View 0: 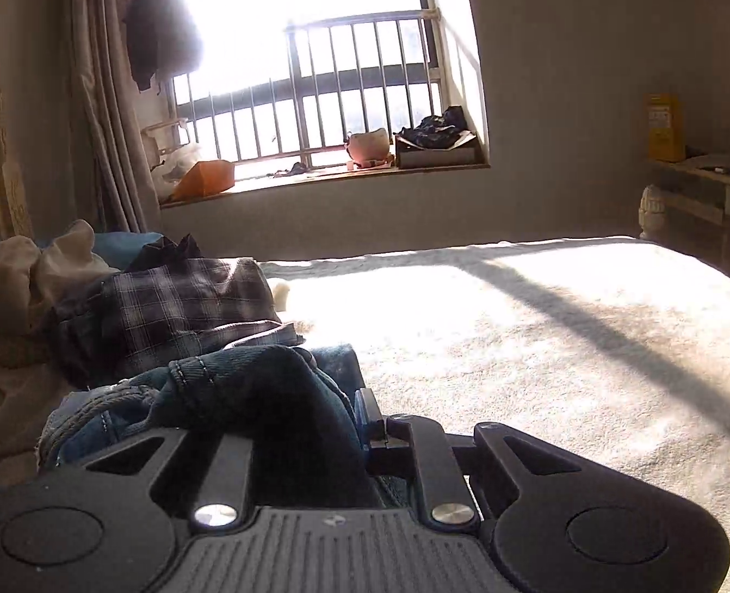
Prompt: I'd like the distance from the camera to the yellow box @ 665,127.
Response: 46.3 inches

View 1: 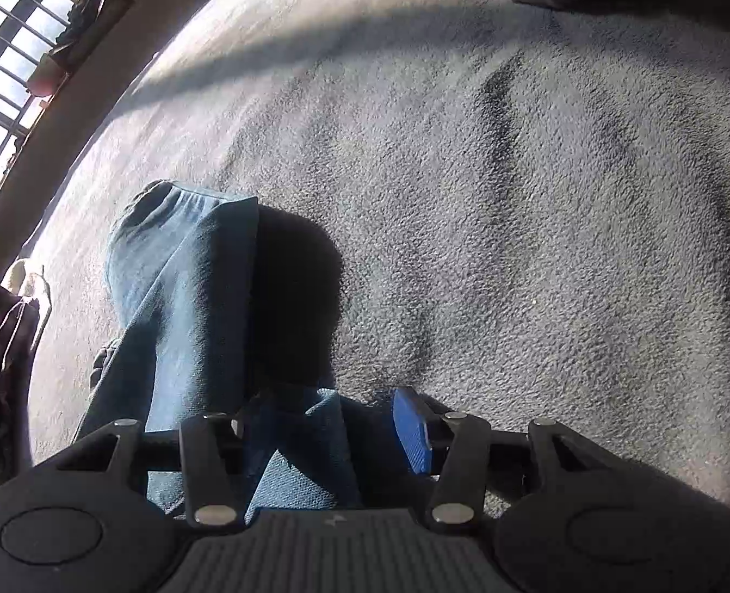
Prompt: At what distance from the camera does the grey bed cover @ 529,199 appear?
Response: 6.1 inches

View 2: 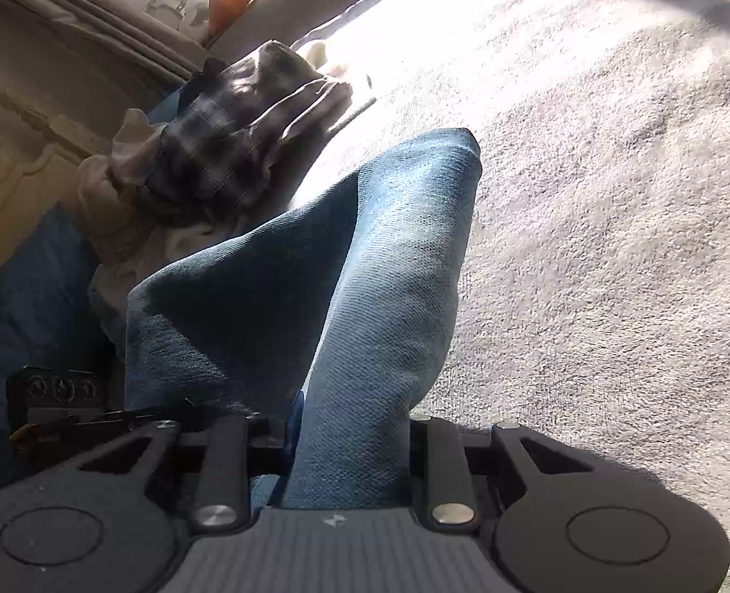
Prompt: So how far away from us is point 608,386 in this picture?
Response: 7.1 inches

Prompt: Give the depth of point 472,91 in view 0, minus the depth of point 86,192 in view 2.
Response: 38.5 inches

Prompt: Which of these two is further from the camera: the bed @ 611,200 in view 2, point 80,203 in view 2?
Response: point 80,203 in view 2

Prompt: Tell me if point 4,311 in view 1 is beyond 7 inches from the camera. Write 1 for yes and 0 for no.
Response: 1

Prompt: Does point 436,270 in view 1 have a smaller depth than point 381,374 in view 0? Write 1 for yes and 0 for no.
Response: 1

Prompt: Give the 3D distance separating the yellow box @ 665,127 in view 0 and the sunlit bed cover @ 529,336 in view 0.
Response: 53.9 inches

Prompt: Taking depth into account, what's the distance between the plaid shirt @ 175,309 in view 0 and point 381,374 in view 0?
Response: 10.9 inches

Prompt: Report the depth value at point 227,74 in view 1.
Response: 14.7 inches

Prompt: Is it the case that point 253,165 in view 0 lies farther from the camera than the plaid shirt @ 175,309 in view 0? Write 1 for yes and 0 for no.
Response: 1

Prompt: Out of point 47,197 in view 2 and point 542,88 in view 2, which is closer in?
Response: point 542,88 in view 2

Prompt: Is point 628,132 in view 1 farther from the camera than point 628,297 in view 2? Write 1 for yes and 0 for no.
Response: 0

